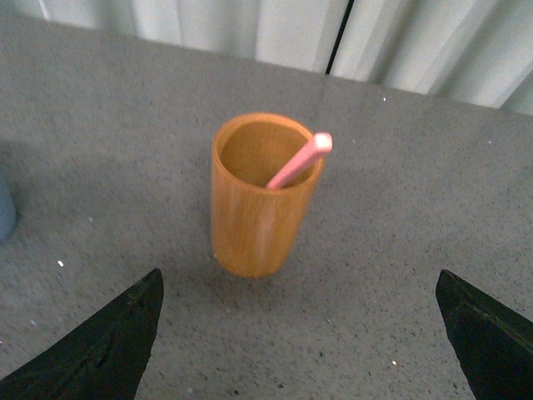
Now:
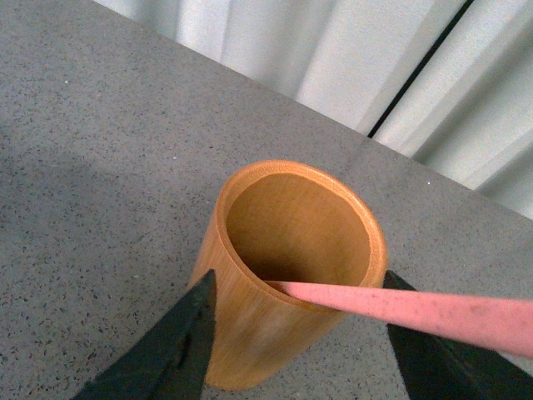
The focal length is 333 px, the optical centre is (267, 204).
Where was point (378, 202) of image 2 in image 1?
[342, 127]
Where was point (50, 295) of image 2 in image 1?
[122, 248]
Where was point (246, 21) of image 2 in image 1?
[194, 3]
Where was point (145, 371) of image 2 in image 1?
on the gripper
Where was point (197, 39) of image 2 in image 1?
[157, 29]
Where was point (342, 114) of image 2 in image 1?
[298, 60]
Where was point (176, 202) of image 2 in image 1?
[185, 168]
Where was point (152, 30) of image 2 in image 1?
[116, 33]
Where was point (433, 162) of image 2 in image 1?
[387, 79]
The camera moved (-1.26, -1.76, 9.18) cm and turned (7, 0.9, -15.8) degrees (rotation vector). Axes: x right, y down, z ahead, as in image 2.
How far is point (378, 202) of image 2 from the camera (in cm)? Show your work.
Same point in image 1: (342, 127)
Lens distortion: small
Corrected for the turn = (342, 127) rotated by (-7, -0.9, 15.8) degrees = (348, 191)
Shift in x = 348 - 378 = -30 px
Pixels from centre = 348 - 267 = 81 px
Depth = (focal length * move right - pixels from centre * move ahead) / shift = (333 * (-1.26) - 81 * 9.18) / (-30) = (-419.58 - 743.58) / (-30) = -1163.16 / (-30) = 38.8 cm
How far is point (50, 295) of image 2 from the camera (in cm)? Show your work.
Same point in image 1: (122, 248)
Lens distortion: small
Corrected for the turn = (122, 248) rotated by (-7, -0.9, 15.8) degrees = (101, 247)
Shift in x = 101 - 50 = 51 px
Pixels from centre = 101 - 267 = -166 px
Depth = (focal length * move right - pixels from centre * move ahead) / shift = (333 * (-1.26) - (-166) * 9.18) / 51 = (-419.58 - (-1523.88)) / 51 = 1104.3 / 51 = 21.7 cm
